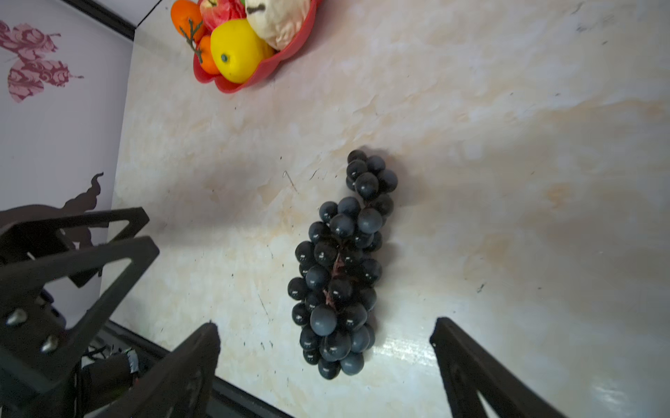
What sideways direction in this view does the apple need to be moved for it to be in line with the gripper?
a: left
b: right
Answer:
b: right
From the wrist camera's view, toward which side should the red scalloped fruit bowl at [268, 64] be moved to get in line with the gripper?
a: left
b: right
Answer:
b: right
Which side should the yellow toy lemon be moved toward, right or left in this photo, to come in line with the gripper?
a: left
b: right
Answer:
b: right
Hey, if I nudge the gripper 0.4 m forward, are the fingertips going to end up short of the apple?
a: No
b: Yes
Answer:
a: No
